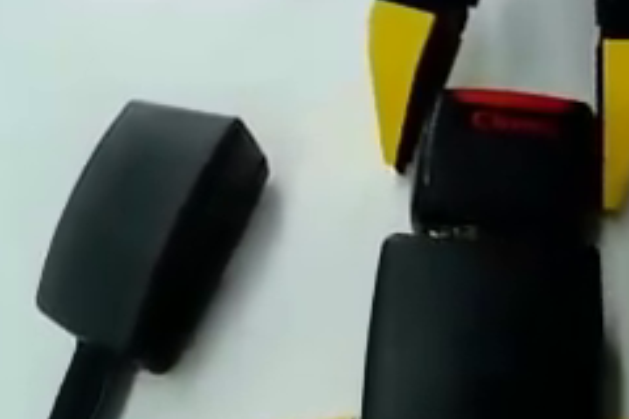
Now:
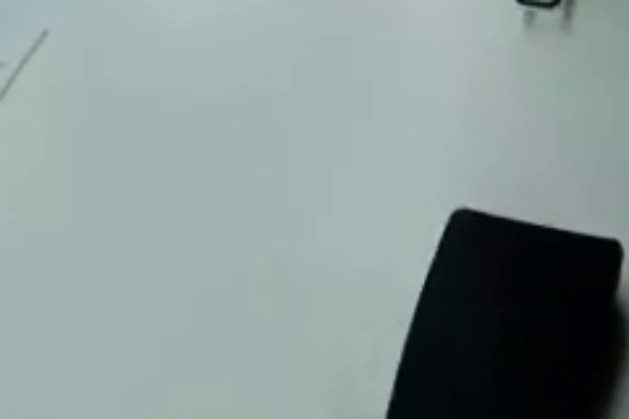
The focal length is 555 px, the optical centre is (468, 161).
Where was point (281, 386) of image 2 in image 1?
[25, 256]
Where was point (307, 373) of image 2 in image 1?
[44, 245]
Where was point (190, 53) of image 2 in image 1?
[36, 10]
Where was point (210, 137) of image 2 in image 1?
[31, 72]
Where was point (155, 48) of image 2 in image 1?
[14, 8]
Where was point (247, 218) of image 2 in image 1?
[37, 130]
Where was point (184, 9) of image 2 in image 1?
out of view
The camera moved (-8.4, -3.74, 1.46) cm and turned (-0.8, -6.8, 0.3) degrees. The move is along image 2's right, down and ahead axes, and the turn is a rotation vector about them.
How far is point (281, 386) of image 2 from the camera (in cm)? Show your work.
Match in image 1: (25, 256)
Lens distortion: too large to triangulate
Depth ≈ 15.7 cm
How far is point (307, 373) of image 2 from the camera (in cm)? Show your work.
Match in image 1: (44, 245)
Lens distortion: too large to triangulate
Depth ≈ 15.9 cm
